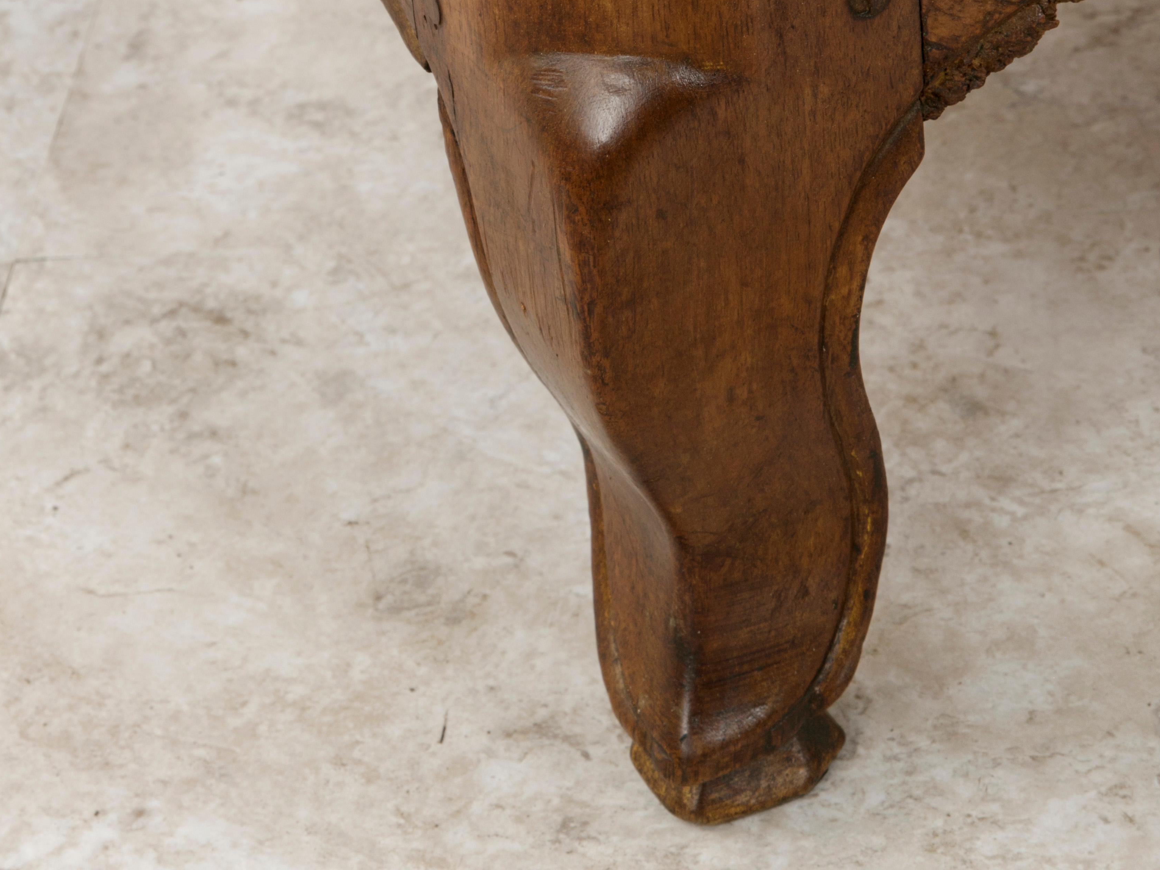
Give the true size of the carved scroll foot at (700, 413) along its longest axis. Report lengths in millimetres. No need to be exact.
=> 180 mm
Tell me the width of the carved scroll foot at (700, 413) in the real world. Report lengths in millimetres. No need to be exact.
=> 67 mm
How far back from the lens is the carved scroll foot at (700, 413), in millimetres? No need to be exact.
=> 734 mm
